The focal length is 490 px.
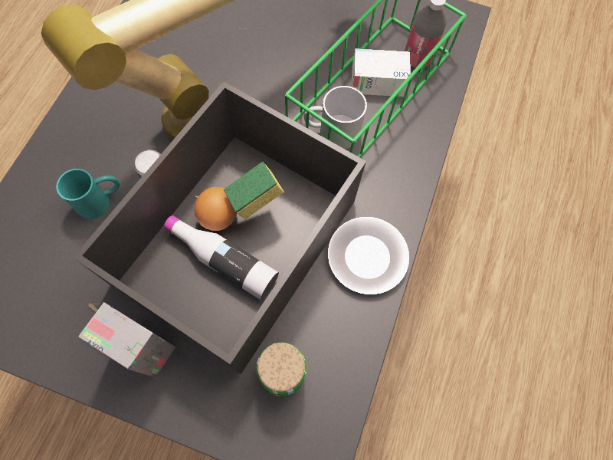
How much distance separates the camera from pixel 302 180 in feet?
3.322

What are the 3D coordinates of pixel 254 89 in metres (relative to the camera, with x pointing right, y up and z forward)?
(-0.115, 0.313, 1.093)

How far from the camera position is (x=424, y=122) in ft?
3.529

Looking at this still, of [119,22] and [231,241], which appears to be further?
[231,241]

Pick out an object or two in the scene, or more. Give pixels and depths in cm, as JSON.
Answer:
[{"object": "box", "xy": [126, 341], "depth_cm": 73.6}, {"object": "sponge", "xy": [253, 191], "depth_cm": 86.8}, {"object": "mug", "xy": [341, 110], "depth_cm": 105.4}, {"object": "bottle", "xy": [425, 33], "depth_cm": 101.4}]

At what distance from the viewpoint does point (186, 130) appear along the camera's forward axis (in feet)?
2.803

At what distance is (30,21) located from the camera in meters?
1.987

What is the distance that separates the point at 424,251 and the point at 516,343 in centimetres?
41.1

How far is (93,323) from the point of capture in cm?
74.4

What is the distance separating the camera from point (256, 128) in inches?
37.51

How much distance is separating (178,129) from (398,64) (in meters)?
0.484

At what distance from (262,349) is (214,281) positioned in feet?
0.511

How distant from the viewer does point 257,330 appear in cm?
76.9

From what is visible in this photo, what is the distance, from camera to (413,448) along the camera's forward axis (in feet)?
4.795

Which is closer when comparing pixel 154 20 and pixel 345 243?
pixel 154 20

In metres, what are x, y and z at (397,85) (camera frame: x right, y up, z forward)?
(0.196, 0.312, 1.061)

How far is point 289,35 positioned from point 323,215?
55.7cm

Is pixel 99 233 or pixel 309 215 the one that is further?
pixel 309 215
